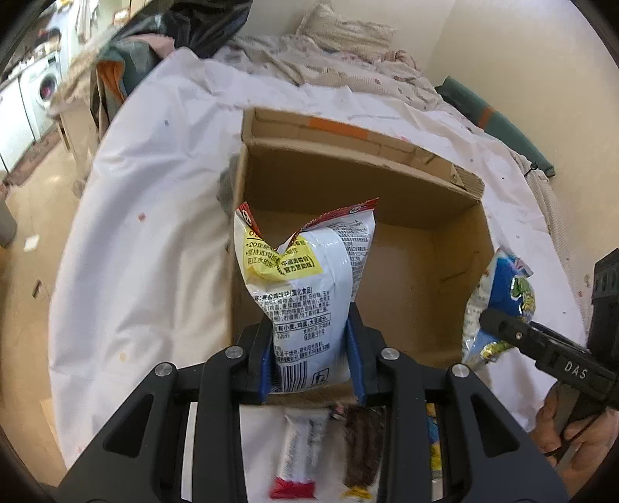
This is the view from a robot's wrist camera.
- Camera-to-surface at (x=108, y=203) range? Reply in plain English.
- That's 0.206 m.
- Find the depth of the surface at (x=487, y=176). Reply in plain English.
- It's roughly 0.556 m from the lens.
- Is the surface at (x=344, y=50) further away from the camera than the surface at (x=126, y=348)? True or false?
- true
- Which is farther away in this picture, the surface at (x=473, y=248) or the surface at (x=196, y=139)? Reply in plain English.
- The more distant is the surface at (x=196, y=139).
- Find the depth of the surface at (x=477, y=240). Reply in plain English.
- That's 0.243 m.
